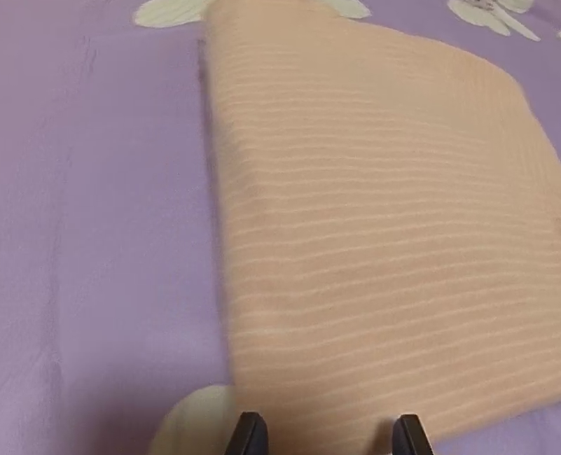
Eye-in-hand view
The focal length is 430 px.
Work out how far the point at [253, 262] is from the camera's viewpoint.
14.1 cm
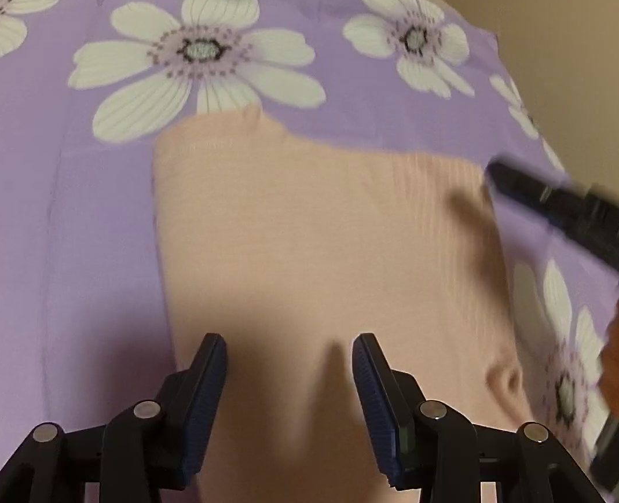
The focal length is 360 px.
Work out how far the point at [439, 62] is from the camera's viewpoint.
48.1 cm
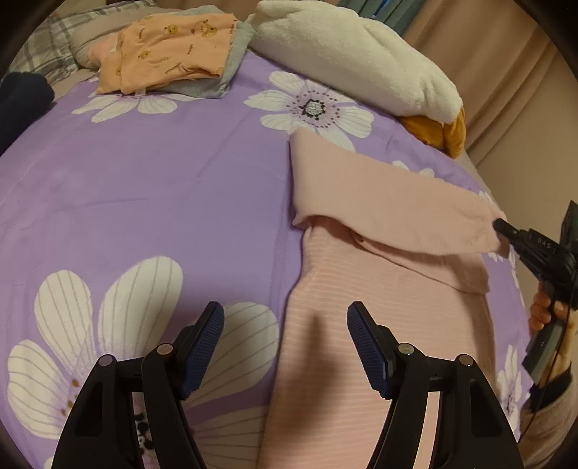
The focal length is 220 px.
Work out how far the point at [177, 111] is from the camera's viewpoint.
25.4 cm
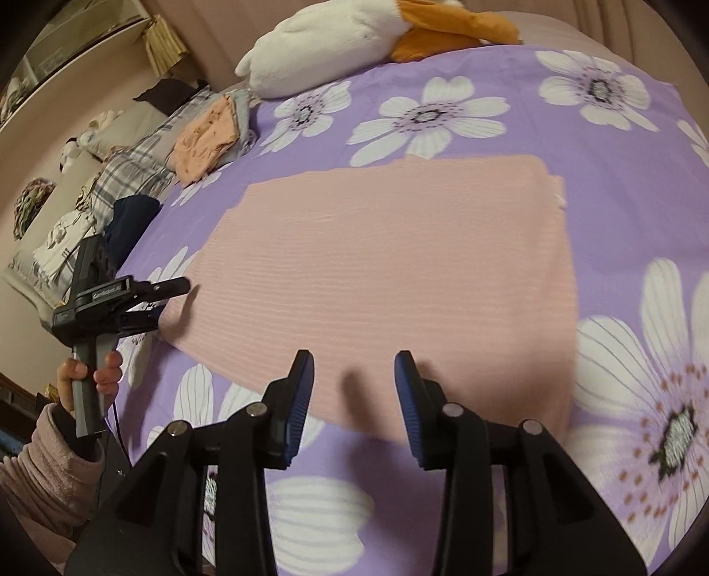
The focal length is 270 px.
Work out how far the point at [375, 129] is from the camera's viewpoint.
35.9 cm
